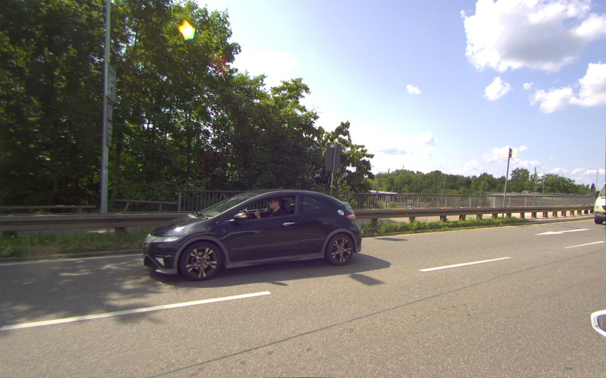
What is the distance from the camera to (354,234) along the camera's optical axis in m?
6.24

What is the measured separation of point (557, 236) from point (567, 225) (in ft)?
14.2

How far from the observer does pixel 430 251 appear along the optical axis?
752 cm

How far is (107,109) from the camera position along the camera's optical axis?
9.29 metres

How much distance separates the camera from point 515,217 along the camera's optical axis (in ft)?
50.7

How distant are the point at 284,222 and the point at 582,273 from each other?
221 inches

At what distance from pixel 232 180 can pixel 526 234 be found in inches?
450

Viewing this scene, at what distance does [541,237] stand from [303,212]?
867 cm

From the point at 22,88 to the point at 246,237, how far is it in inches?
431

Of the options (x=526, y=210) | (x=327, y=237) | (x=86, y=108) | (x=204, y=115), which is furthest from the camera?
(x=526, y=210)

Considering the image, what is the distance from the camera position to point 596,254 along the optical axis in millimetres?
7766

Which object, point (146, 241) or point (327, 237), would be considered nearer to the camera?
point (327, 237)

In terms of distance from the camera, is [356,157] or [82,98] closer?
[82,98]

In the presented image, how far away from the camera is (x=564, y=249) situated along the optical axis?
822cm

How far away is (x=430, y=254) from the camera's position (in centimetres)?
713

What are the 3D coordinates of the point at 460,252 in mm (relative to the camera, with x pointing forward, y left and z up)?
(7420, -3690, -1403)

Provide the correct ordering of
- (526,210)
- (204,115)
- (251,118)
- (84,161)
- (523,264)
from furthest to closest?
(526,210), (204,115), (251,118), (84,161), (523,264)

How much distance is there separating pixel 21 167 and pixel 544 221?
74.2ft

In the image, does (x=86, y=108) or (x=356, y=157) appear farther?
(x=356, y=157)

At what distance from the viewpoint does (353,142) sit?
20.1 meters

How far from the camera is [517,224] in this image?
13.9 metres

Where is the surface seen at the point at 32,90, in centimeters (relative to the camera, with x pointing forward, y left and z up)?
(1084, 950, 338)

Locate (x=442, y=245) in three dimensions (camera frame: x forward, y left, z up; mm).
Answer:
(8296, -3673, -1394)
